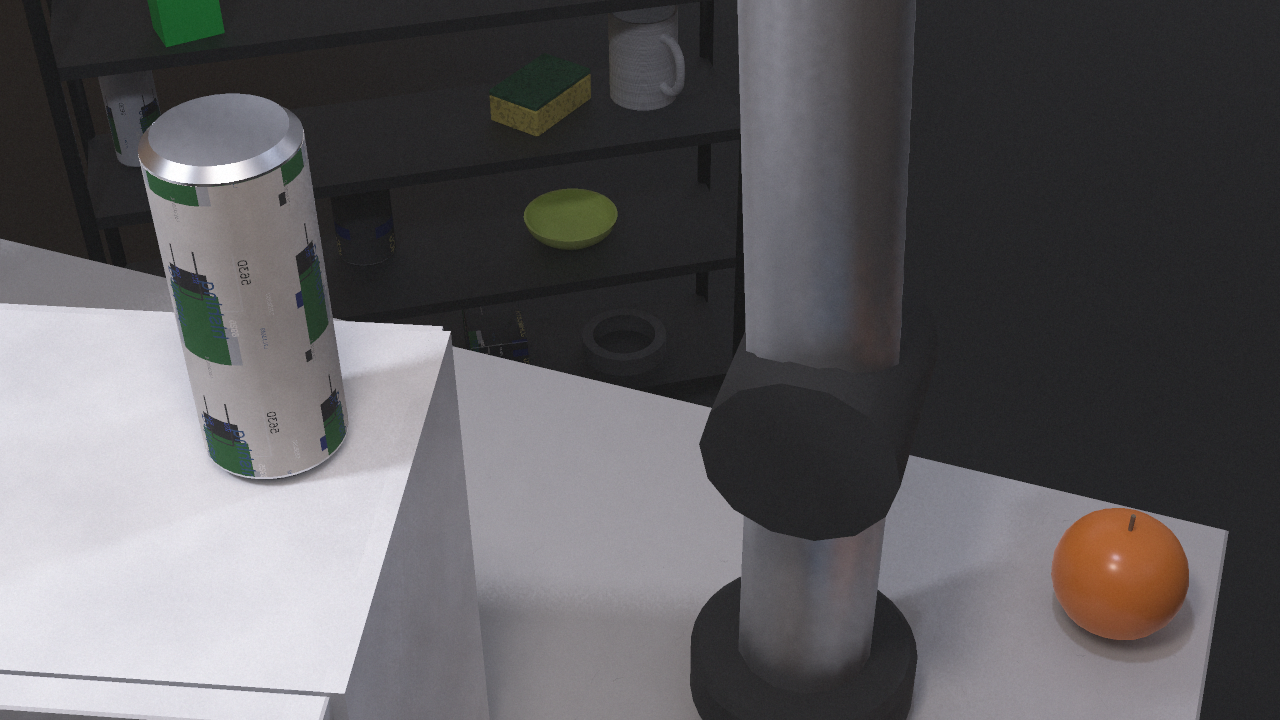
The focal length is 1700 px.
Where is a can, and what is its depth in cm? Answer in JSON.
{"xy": [247, 282], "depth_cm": 55.7}
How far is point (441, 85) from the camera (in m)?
2.614
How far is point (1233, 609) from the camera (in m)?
1.762
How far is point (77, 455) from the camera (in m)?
0.628
